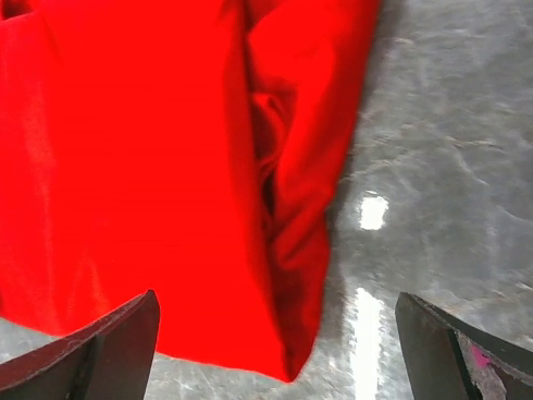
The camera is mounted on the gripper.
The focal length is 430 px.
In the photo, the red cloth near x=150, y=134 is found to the left of the gripper.
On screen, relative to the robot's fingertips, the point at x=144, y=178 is higher.
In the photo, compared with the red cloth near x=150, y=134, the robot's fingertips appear lower.
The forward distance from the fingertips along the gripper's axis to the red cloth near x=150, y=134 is 8.8 centimeters.
